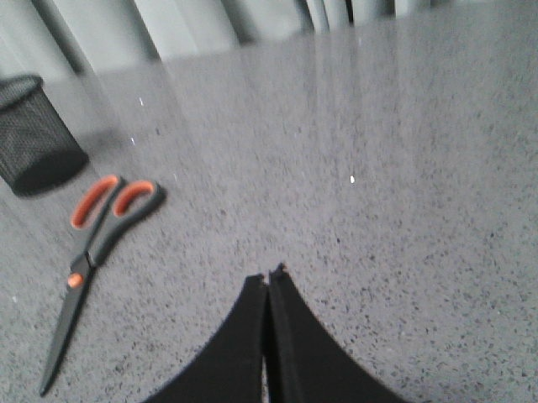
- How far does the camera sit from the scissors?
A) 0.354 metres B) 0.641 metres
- A)
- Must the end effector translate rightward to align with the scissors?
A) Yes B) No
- B)
